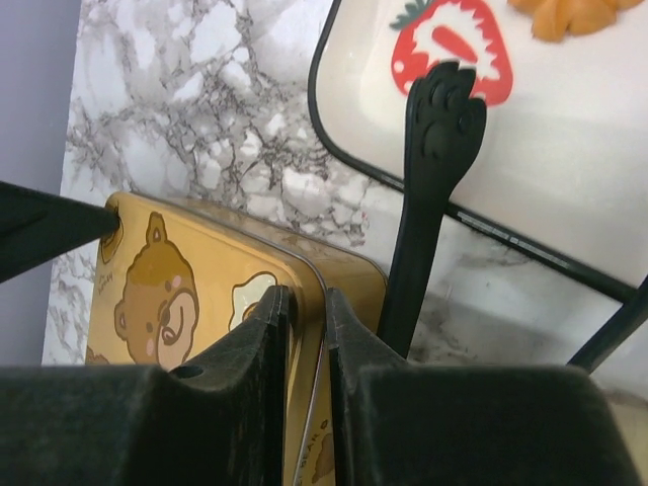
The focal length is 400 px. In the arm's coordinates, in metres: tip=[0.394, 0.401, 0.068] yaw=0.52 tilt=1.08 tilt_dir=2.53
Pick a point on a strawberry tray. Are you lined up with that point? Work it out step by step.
Strawberry tray: at (554, 186)
Spot straight below the gripper: (366, 292)
Error right in the image ≈ 0.074 m
Error up in the image ≈ 0.039 m
Image right, in the arm's axes = (cos(yaw), sin(yaw)) = (cos(0.52), sin(0.52)) = (0.868, 0.497)
Image up, in the arm's axes = (-sin(yaw), cos(yaw)) = (-0.497, 0.868)
Move = error right * image right + error up * image up = 0.074 * (0.868, 0.497) + 0.039 * (-0.497, 0.868) = (0.045, 0.071) m
New position = tip + move = (0.394, 0.401) + (0.045, 0.071) = (0.439, 0.472) m
Length of the move = sqrt(0.045^2 + 0.071^2) = 0.084 m
Lined up (within 0.02 m)? 0.084 >= 0.02, so no
